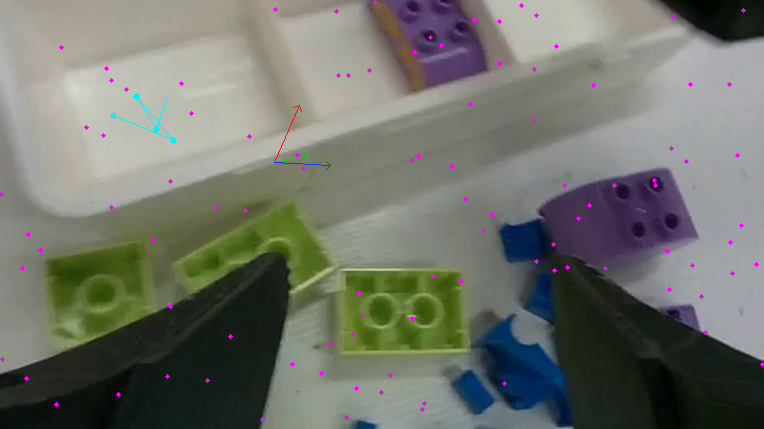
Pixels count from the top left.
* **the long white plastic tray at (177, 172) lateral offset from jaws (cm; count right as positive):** -7.6
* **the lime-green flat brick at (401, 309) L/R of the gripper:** left
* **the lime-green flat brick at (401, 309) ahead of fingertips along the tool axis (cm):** 3.4
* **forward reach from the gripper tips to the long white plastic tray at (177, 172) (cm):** 4.2
